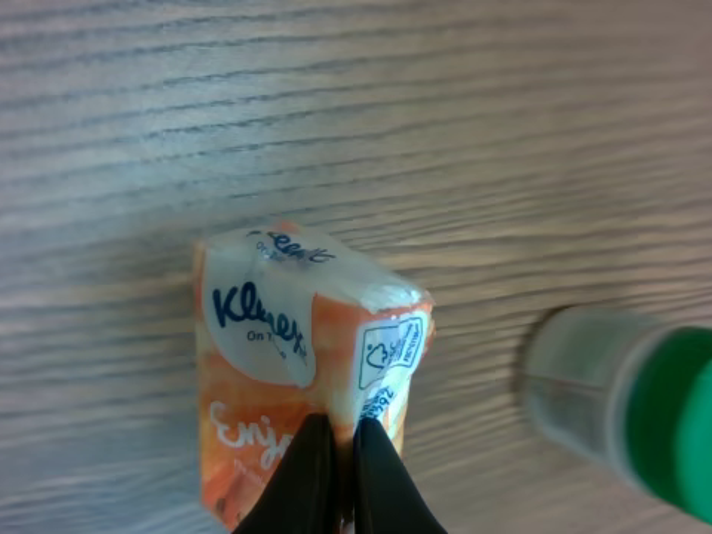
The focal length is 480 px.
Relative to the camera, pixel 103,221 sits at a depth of 16.9 cm.
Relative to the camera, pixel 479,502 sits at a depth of 22.8 cm.
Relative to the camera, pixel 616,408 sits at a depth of 17.4 cm.
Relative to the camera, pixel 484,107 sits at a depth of 21.5 cm.
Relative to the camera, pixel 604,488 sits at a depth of 25.3 cm.
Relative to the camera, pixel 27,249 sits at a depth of 16.2 cm.
